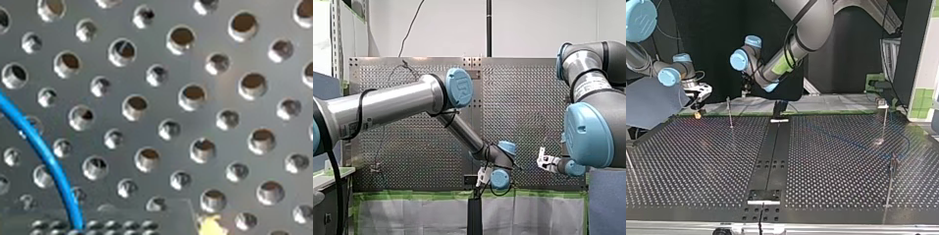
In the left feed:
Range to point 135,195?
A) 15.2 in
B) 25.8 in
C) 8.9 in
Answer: C
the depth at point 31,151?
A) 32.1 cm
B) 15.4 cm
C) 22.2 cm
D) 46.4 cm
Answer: C
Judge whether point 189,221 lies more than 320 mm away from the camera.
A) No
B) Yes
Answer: A
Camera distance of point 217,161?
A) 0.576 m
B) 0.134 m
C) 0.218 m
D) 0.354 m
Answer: C
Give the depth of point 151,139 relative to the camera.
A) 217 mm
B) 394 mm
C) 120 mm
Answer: A
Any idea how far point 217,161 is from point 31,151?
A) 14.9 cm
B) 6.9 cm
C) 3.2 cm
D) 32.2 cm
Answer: B
